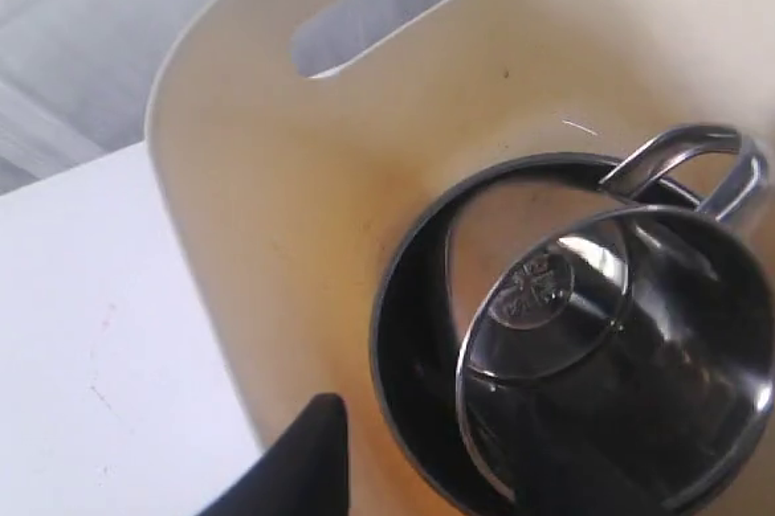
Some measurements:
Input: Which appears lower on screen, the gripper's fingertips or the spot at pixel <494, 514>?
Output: The spot at pixel <494, 514> is lower in the camera image.
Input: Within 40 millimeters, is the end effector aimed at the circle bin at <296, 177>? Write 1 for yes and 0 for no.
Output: 0
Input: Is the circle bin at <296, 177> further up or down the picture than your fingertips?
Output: The circle bin at <296, 177> is further up in the picture.
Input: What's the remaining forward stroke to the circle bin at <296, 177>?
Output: That'd be 6.2 inches.
